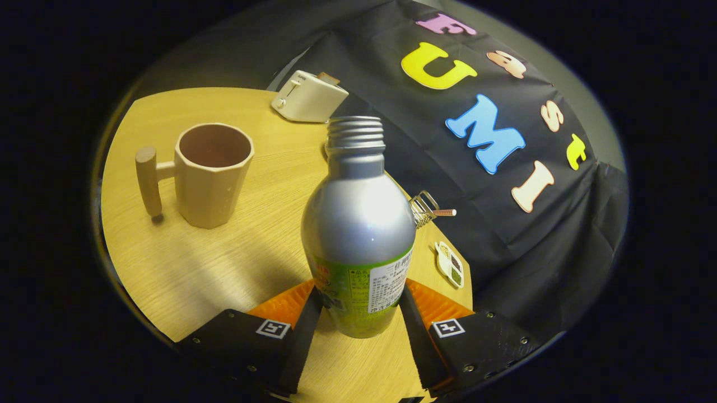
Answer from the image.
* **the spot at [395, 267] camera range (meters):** 0.09
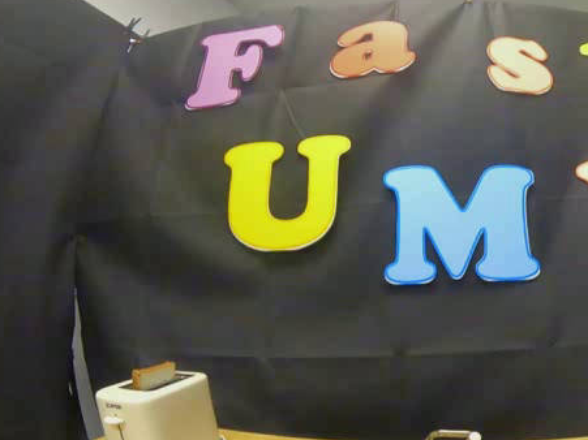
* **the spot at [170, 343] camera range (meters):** 1.05
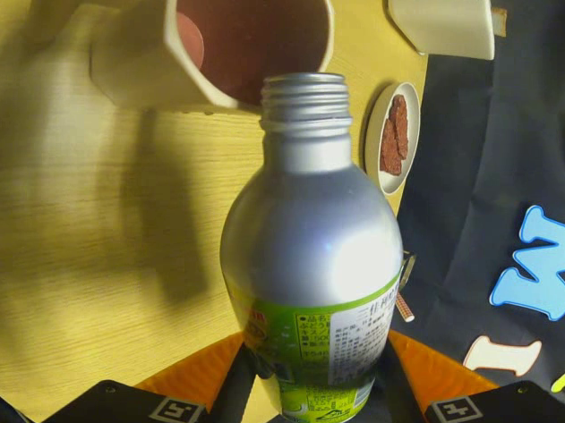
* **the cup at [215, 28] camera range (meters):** 0.16
